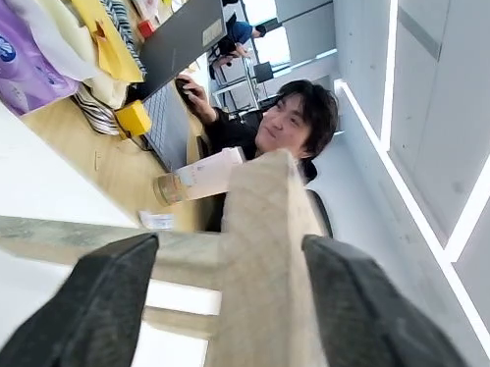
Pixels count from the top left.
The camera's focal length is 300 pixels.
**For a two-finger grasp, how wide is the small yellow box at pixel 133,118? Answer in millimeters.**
50

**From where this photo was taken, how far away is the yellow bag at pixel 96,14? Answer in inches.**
16.3

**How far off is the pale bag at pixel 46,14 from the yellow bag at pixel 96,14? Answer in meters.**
0.132

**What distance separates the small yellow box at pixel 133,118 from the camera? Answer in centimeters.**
49.7

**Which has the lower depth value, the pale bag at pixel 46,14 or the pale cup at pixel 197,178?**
pale bag

